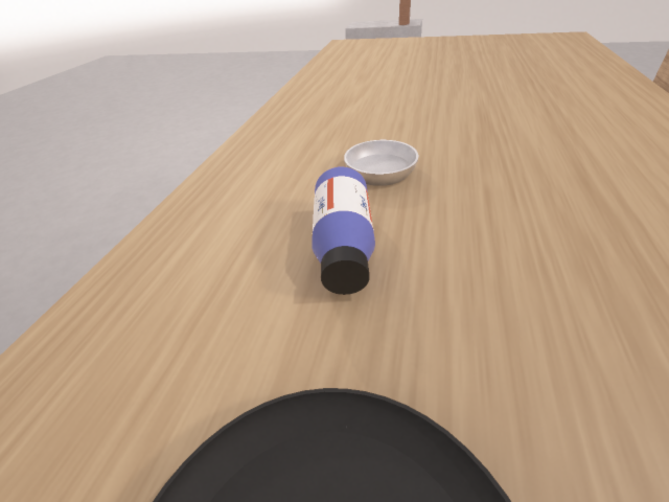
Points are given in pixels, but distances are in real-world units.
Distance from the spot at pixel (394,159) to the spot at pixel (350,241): 175 millimetres
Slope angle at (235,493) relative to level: 0 deg
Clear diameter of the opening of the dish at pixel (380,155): 67 millimetres
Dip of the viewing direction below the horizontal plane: 41 deg
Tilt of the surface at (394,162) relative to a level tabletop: 0 deg
